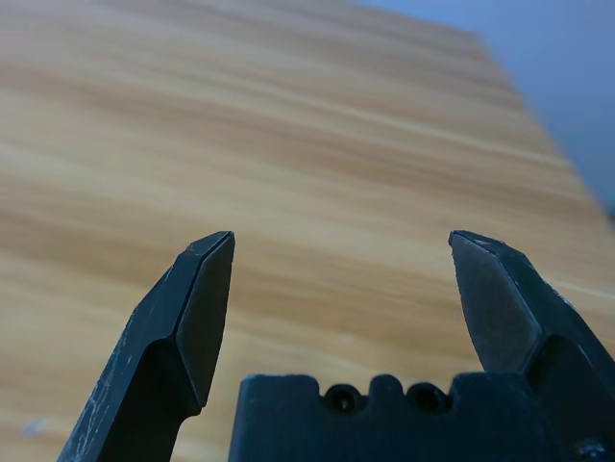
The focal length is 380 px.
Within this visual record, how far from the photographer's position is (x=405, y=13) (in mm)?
896

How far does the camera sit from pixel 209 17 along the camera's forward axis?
0.640 metres

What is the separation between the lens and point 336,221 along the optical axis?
0.291m

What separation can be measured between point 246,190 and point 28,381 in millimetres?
184

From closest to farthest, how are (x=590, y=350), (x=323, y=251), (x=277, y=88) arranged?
1. (x=590, y=350)
2. (x=323, y=251)
3. (x=277, y=88)

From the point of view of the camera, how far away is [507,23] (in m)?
0.816

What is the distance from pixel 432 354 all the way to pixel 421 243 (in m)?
0.097

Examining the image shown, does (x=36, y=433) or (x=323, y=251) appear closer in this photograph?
(x=36, y=433)

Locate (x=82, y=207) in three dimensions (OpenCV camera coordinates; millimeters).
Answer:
(-149, -16, 251)

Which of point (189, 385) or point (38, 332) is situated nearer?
point (189, 385)

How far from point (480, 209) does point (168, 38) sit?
0.473m

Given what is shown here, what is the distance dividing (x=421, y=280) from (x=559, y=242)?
0.160 m

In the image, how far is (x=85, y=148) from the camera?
0.300 meters

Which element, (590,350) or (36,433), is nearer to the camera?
(590,350)

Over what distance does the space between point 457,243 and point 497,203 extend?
0.917ft

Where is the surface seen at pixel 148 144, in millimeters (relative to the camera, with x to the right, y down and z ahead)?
(-133, -74, 322)

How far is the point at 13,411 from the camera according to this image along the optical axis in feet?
0.508

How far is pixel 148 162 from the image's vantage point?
0.993 ft

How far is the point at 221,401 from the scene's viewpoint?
173mm

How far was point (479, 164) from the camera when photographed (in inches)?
16.32

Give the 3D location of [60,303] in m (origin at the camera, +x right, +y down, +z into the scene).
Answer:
(-0.128, 0.038, 0.195)

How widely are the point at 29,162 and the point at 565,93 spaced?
105.7 centimetres

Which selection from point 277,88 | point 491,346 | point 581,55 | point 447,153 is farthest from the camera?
point 581,55
